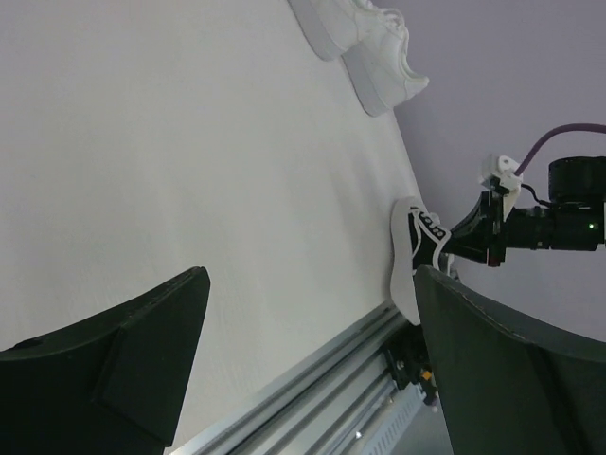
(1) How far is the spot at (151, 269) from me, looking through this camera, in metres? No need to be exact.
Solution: ~0.29 m
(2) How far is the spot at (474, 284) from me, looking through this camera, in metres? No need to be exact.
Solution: ~0.84 m
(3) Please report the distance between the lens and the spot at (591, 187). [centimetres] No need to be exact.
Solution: ~46 cm
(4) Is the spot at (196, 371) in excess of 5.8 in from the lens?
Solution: Yes
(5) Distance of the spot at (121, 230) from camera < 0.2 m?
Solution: No
